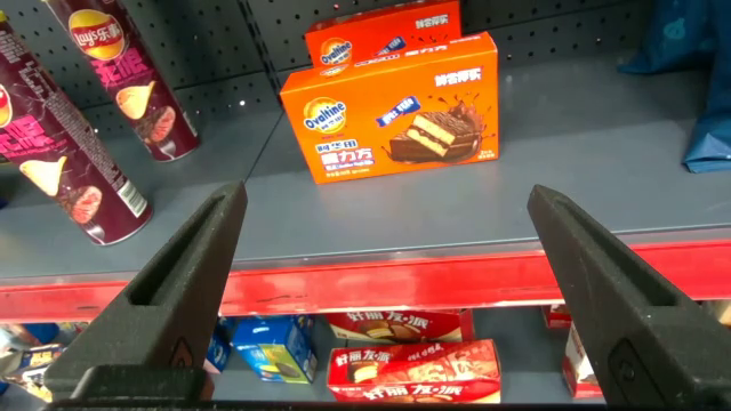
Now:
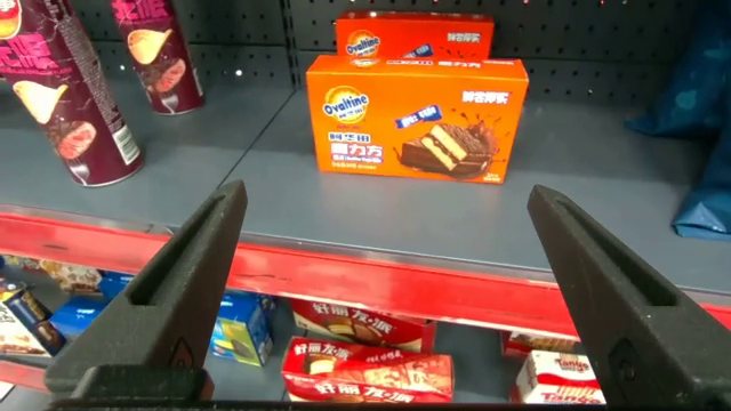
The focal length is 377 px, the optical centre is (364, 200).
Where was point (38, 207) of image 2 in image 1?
[65, 273]
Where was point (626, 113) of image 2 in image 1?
[618, 57]
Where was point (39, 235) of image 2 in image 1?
[72, 300]
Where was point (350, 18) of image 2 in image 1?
[318, 30]
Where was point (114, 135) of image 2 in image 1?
[119, 192]
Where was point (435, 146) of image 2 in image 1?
[422, 136]
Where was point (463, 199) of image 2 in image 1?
[460, 182]
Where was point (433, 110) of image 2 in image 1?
[410, 101]
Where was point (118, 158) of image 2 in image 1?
[127, 212]
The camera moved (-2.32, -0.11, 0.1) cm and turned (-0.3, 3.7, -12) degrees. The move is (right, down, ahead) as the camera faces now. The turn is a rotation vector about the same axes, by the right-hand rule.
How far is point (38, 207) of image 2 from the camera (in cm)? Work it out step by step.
Match in image 1: (65, 273)
Lens distortion: small
Corrected for the turn = (65, 273) rotated by (0.3, -3.7, 12) degrees = (14, 205)
Parallax in x = 14 - 38 = -24 px
Pixels from centre = 14 - 364 = -350 px
Depth = (focal length × move right - pixels from centre × move ahead) / parallax = (377 × (-2.32) - (-350) × 0.1) / (-24) = (-874.64 - (-35)) / (-24) = -839.64 / (-24) = 35.0 cm
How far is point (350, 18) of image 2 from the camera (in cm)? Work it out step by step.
Match in image 1: (318, 30)
Lens distortion: small
Corrected for the turn = (318, 30) rotated by (0.3, -3.7, 12) degrees = (330, 18)
Parallax in x = 330 - 350 = -20 px
Pixels from centre = 330 - 364 = -34 px
Depth = (focal length × move right - pixels from centre × move ahead) / parallax = (377 × (-2.32) - (-34) × 0.1) / (-20) = (-874.64 - (-3.4)) / (-20) = -871.24 / (-20) = 43.6 cm
